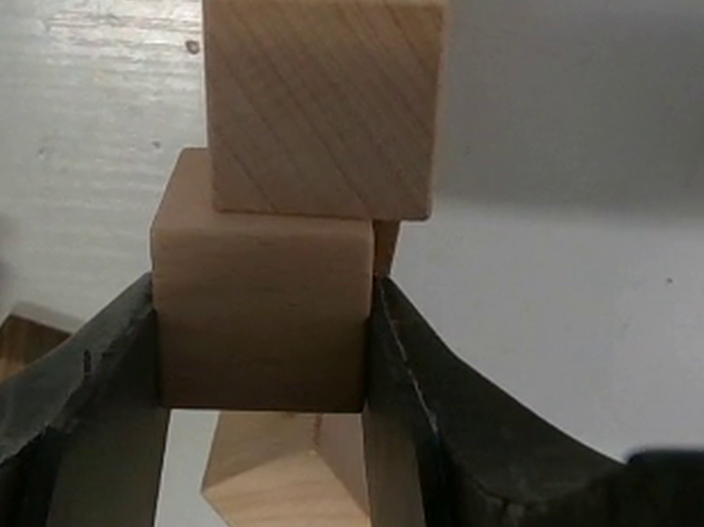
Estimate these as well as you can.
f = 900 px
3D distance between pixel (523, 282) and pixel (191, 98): 8 cm
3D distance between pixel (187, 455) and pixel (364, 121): 14 cm
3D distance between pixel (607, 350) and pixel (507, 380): 2 cm
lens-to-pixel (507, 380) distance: 21 cm
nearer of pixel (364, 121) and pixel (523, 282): pixel (364, 121)
